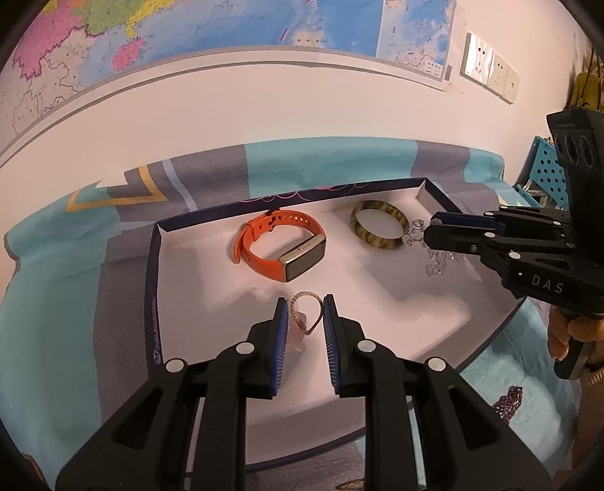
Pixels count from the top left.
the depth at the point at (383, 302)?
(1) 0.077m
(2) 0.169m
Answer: 2
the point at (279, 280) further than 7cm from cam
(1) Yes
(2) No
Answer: 1
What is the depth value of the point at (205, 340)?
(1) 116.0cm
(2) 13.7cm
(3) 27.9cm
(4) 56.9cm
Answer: 2
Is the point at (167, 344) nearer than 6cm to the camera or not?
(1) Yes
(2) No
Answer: 2
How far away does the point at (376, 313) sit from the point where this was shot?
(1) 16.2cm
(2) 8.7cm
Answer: 1
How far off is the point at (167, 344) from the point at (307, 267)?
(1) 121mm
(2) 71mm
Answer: 1
